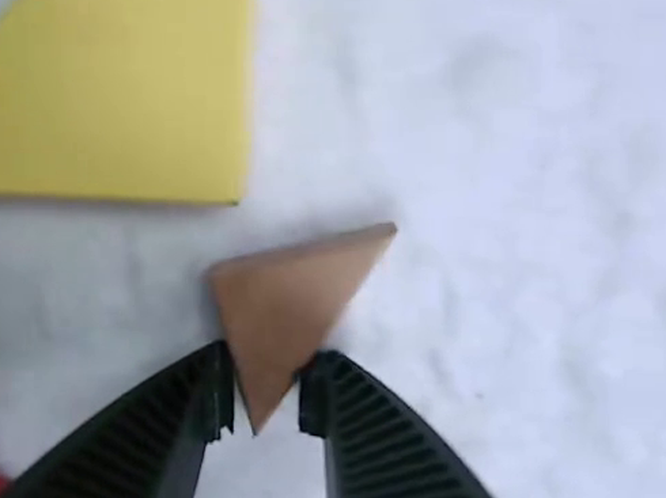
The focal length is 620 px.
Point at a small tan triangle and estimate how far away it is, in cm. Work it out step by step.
Pixel: (295, 292)
Endpoints: (228, 259), (329, 330)
Apparent size = √((329 - 228)² + (330 - 259)²) = 123 px
True size ≈ 2.2 cm
Distance = focal length × true size / apparent size = 620 × 2.2 / 123 = 11.1 cm
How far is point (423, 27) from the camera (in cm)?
9.7
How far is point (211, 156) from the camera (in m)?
0.101
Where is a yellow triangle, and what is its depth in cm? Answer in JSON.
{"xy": [109, 80], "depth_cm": 9.9}
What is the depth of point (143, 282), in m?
0.116
